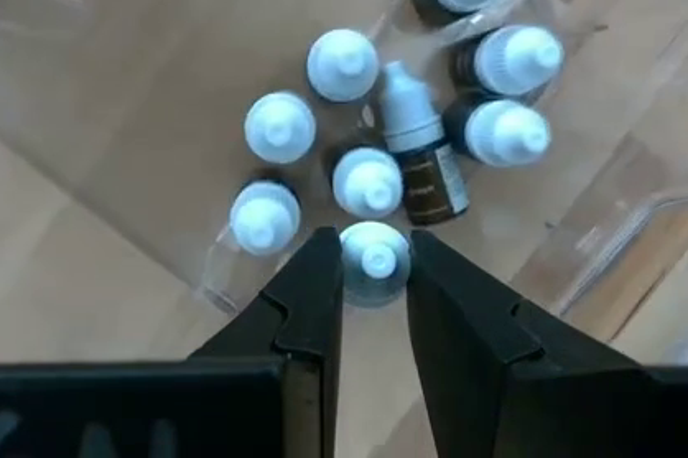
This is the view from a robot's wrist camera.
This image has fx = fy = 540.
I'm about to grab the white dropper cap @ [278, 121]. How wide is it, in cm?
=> 1.8 centimetres
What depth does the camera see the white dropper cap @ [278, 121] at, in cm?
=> 13.4 centimetres
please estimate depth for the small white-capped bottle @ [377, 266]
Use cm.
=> 9.5 centimetres
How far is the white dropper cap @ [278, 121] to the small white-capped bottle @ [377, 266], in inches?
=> 2.1 inches
